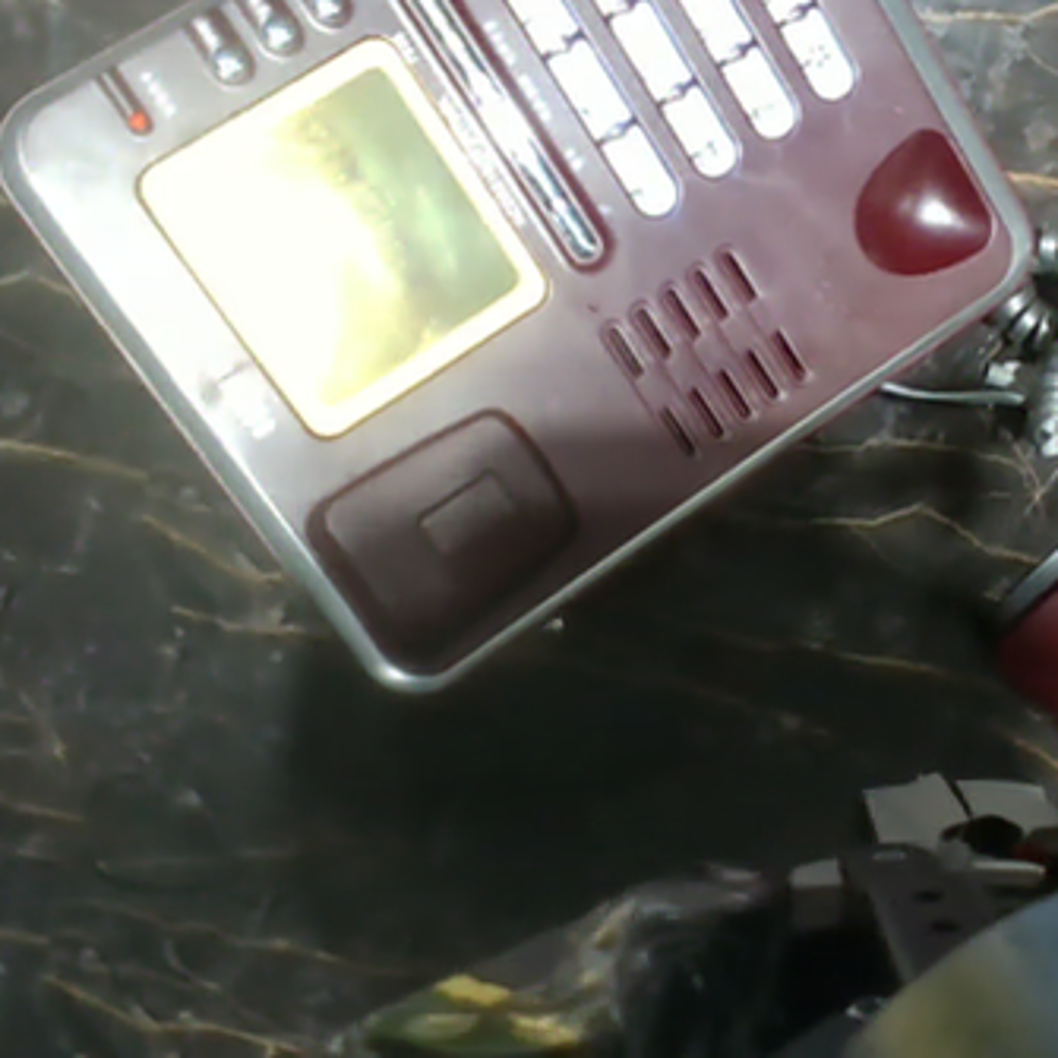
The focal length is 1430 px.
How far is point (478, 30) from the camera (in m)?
0.343
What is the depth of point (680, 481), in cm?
36.8
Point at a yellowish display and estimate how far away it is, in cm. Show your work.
Location: (323, 210)
Opposite edges: (258, 109), (431, 373)
Size in the image = sqrt((431 - 258)**2 + (373 - 109)**2) = 316 px
True size ~ 7.2 cm
Depth = focal length * true size / size in the image = 1430 * 7.2 / 316 = 32.6 cm
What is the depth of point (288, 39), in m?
0.333
